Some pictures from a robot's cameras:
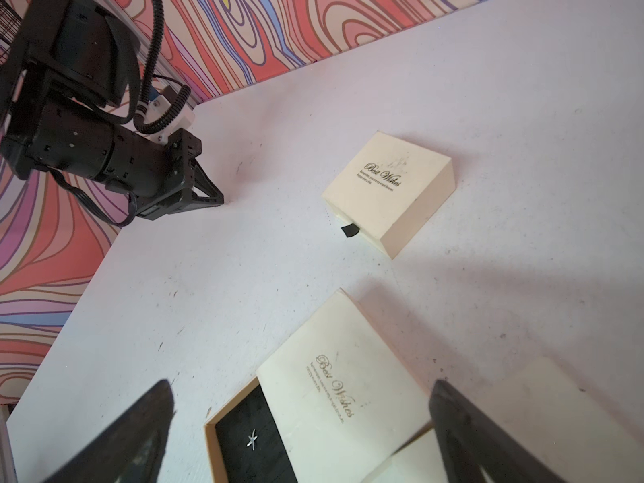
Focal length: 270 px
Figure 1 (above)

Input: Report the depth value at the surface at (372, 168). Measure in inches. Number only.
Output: 9.7
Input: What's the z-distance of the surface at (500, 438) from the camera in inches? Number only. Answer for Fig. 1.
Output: 2.8
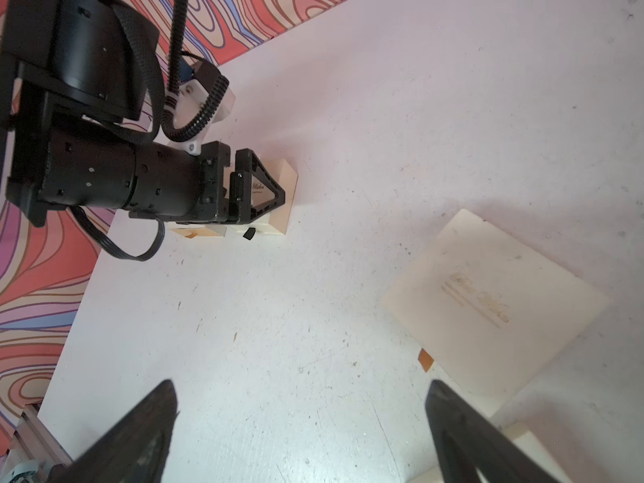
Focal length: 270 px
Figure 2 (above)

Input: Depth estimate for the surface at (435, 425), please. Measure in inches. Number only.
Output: 3.7
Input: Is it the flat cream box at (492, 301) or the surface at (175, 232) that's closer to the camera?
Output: flat cream box at (492, 301)
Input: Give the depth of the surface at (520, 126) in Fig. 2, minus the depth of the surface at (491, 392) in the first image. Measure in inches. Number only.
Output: 4.3
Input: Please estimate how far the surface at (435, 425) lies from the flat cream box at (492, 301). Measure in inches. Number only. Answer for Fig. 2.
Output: 4.6
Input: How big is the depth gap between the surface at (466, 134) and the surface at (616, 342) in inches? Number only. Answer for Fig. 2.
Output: 3.6
